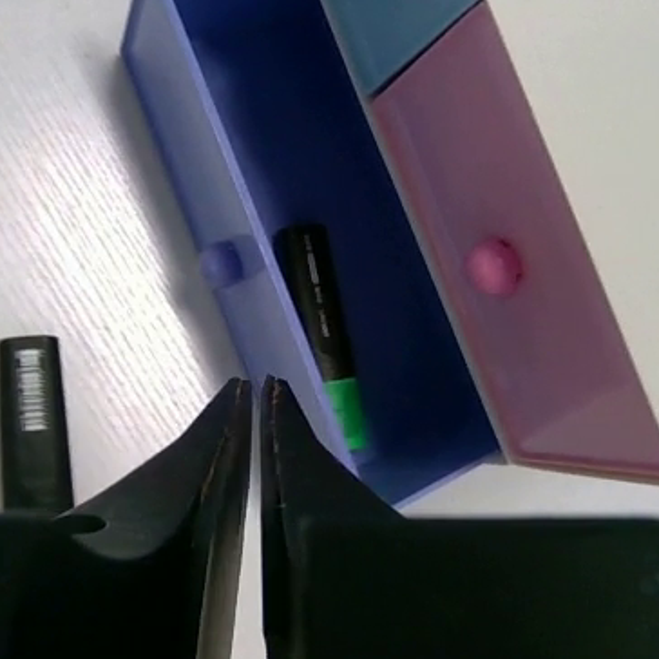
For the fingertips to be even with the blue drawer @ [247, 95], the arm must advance 21.7 cm.
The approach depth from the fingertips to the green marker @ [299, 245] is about 15.1 cm.
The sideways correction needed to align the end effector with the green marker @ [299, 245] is 1.1 cm right.
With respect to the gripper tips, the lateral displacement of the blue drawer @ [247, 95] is 1.4 cm left.
